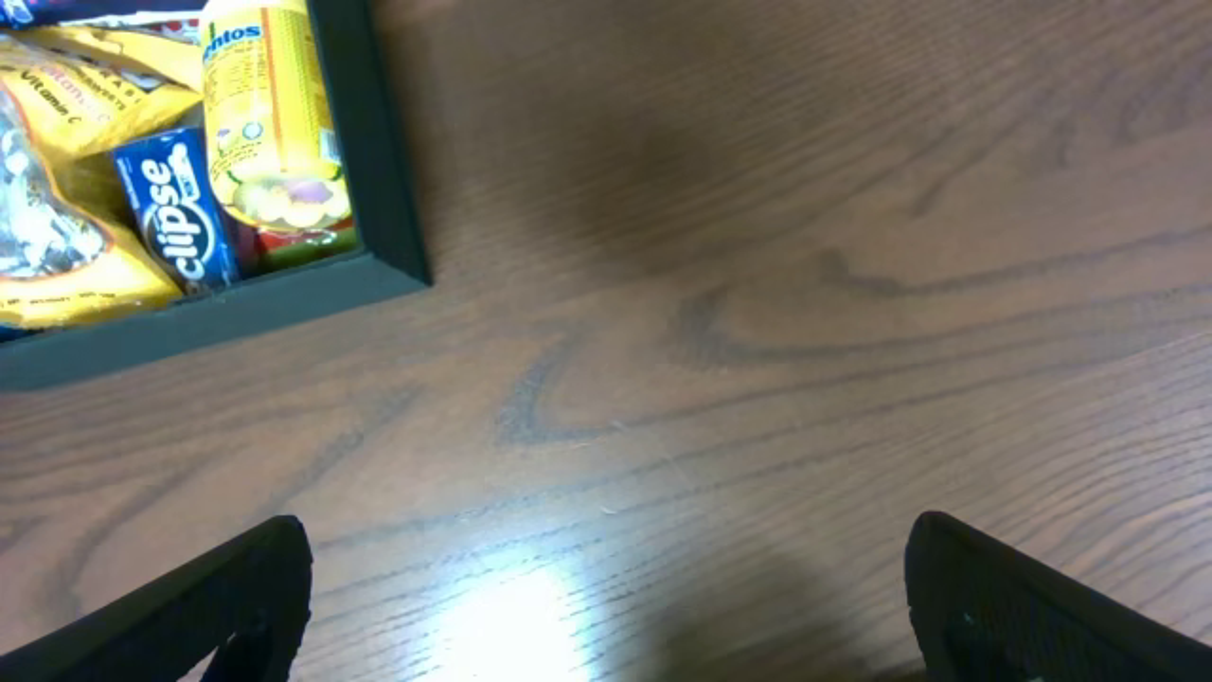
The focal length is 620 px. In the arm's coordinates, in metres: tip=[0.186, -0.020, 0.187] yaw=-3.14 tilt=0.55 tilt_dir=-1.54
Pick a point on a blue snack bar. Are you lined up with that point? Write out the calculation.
Blue snack bar: pixel (186, 233)
Where the gripper would land: (608, 460)
Offset right in the picture: about -0.178 m
Offset up in the picture: about 0.095 m
Picture right, in the arm's axes = (cos(yaw), sin(yaw)) = (cos(-3.14), sin(-3.14)) = (-1.000, -0.002)
Picture up, in the arm's axes = (-sin(yaw), cos(yaw)) = (0.002, -1.000)
Move = offset right * picture right + offset up * picture up = -0.178 * (-1.000, -0.002) + 0.095 * (0.002, -1.000) = (0.178, -0.095) m
New position = tip + move = (0.186, -0.020) + (0.178, -0.095) = (0.364, -0.115) m
Distance to move = sqrt(0.178^2 + (-0.095)^2) = 0.202 m
Lined up (within 0.02 m)? 0.202 >= 0.02, so no
